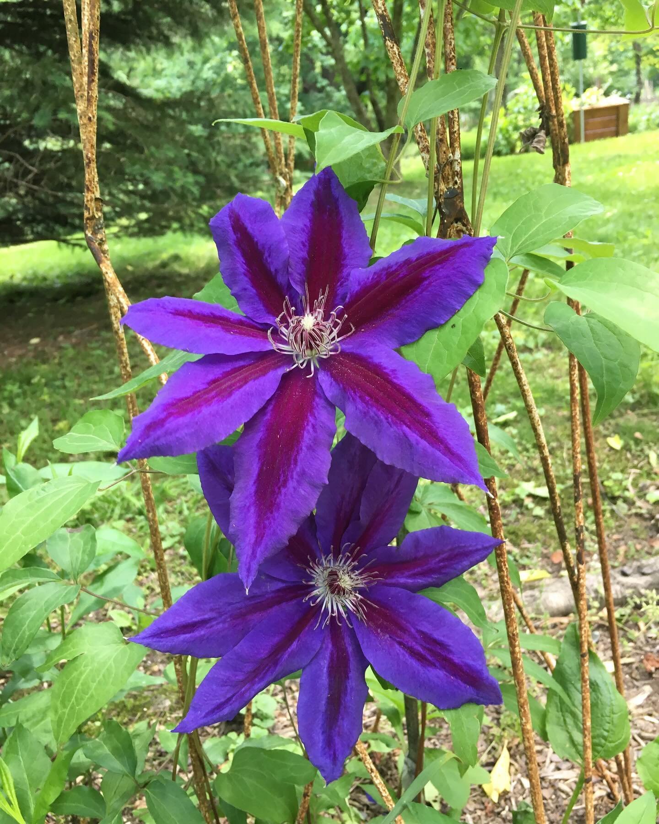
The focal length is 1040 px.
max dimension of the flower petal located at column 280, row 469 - 2.9 in
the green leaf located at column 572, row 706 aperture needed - 1.7 in
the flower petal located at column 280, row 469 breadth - 1.3 in
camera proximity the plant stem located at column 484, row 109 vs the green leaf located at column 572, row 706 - The plant stem
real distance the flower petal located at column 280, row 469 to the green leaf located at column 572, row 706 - 11.7 in
